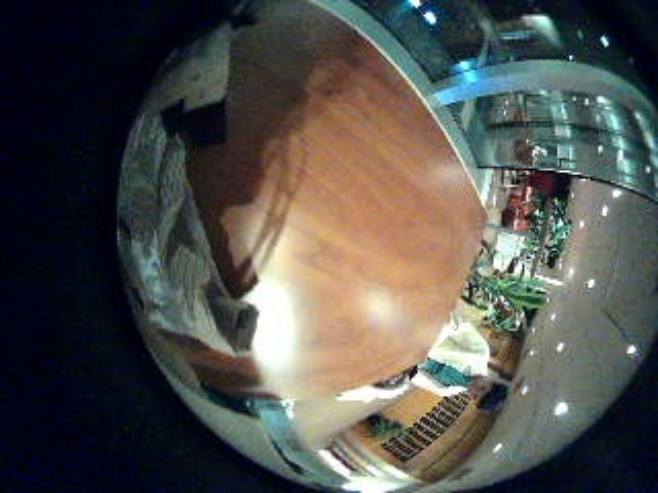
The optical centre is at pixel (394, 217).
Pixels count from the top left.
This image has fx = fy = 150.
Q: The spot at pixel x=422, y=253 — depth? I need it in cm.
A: 28.8 centimetres
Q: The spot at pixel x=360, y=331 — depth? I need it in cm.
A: 22.0 centimetres
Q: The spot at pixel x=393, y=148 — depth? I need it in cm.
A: 20.0 centimetres
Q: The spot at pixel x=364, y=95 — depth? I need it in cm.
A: 15.6 centimetres
